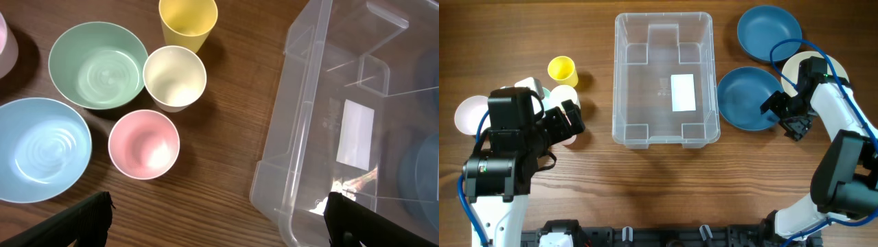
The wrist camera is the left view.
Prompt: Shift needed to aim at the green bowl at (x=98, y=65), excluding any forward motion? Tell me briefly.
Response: Move 18.0 cm left and 0.6 cm up to align with the green bowl at (x=98, y=65).

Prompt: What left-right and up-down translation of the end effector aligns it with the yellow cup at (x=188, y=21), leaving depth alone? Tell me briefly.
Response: Approximately 5.0 cm left and 6.3 cm up.

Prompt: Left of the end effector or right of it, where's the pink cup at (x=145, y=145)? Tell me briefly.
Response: Going by the photo, left.

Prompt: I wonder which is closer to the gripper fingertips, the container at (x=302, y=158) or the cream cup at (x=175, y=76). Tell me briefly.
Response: The container, it's closer.

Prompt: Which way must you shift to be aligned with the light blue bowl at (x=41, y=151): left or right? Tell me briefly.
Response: Left for the light blue bowl at (x=41, y=151).

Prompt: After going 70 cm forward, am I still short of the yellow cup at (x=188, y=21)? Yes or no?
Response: no

